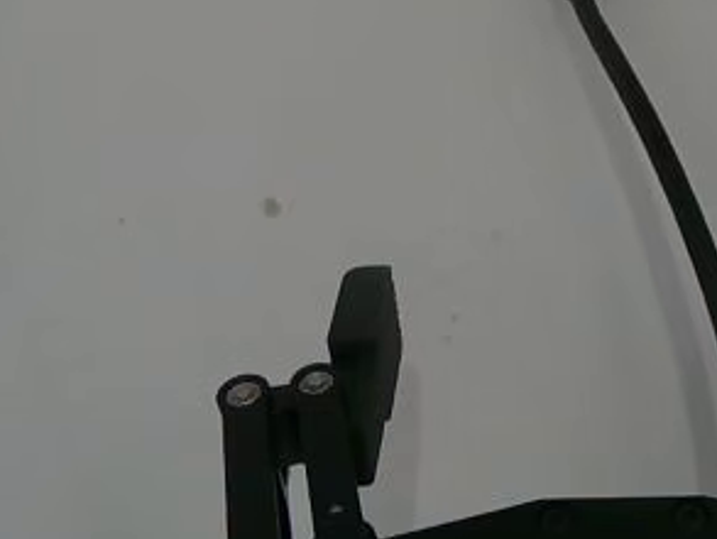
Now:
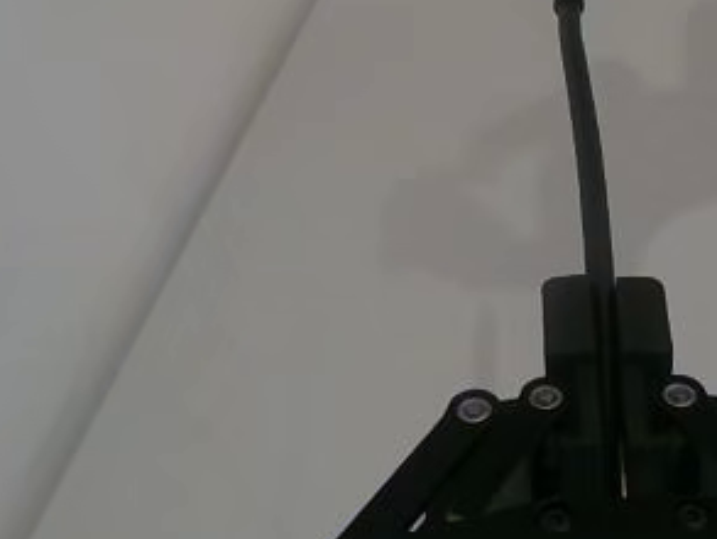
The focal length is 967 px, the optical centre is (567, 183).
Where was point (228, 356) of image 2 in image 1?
[22, 73]
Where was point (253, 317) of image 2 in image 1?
[43, 18]
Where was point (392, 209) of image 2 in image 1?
out of view
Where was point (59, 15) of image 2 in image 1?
out of view
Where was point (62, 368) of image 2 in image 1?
out of view
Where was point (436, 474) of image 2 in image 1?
on the gripper
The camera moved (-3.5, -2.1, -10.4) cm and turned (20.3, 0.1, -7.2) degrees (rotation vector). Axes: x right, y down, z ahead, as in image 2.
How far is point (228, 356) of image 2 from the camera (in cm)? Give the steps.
Same point in image 1: (22, 73)
Lens distortion: small
Without the rotation = (22, 73) rotated by (-20.3, -0.1, 7.2) degrees = (11, 350)
Disparity in x = 11 - 228 = -217 px
Pixels from centre = 11 - 567 = -556 px
Depth = (focal length * move right - pixels from centre * move ahead) / disparity = (967 * (-3.5) - (-556) * (-10.4)) / (-217) = (-3384.5 - 5782.4) / (-217) = -9166.9 / (-217) = 42.2 cm
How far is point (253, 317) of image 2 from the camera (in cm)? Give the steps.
Same point in image 1: (43, 18)
Lens distortion: small
Without the rotation = (43, 18) rotated by (-20.3, -0.1, 7.2) degrees = (49, 299)
Disparity in x = 49 - 253 = -204 px
Pixels from centre = 49 - 567 = -518 px
Depth = (focal length * move right - pixels from centre * move ahead) / disparity = (967 * (-3.5) - (-518) * (-10.4)) / (-204) = (-3384.5 - 5387.2) / (-204) = -8771.7 / (-204) = 43.0 cm
